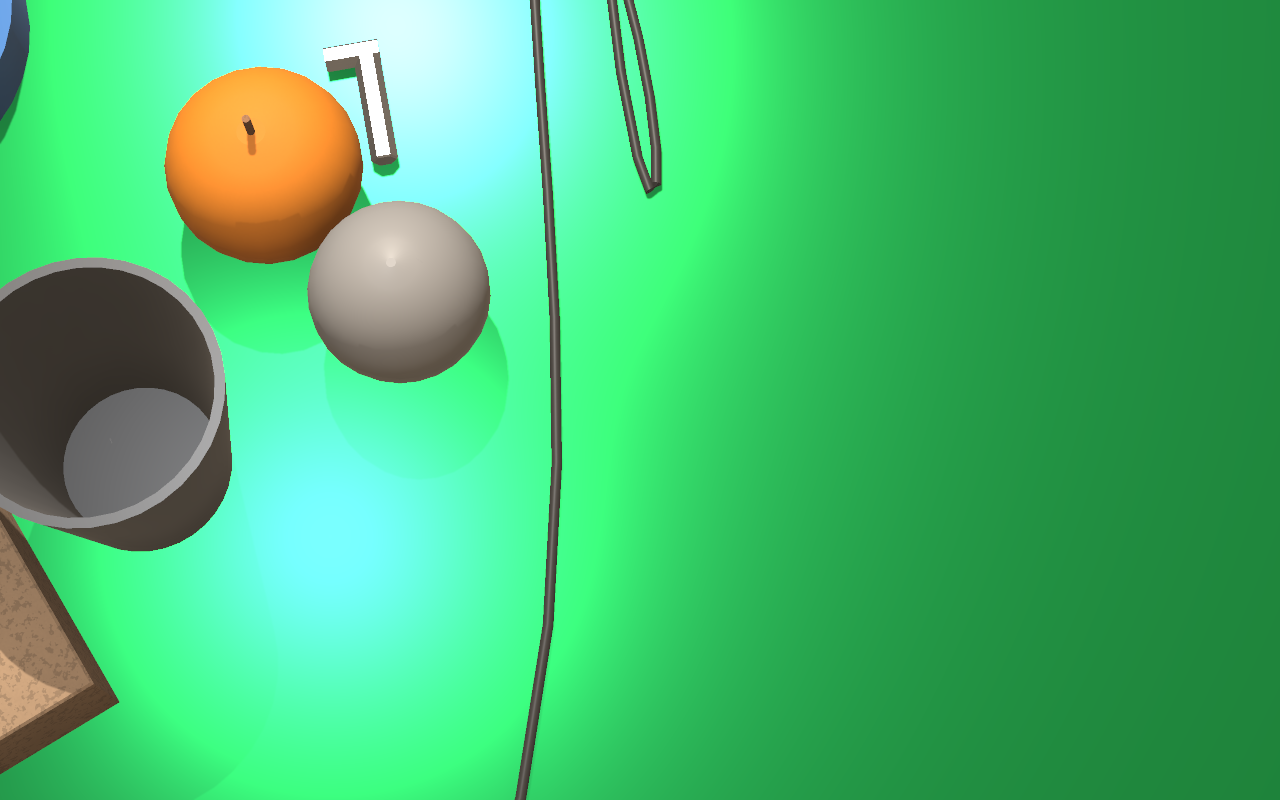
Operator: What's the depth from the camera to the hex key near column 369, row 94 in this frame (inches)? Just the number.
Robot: 30.1
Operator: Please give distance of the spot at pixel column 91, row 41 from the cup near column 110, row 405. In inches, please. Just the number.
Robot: 5.1
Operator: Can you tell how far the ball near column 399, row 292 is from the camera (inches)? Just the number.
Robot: 27.5
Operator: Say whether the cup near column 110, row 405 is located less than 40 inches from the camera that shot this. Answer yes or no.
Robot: Yes.
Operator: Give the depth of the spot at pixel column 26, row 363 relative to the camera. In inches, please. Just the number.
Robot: 27.3
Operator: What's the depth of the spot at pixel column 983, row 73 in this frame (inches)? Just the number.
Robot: 30.6
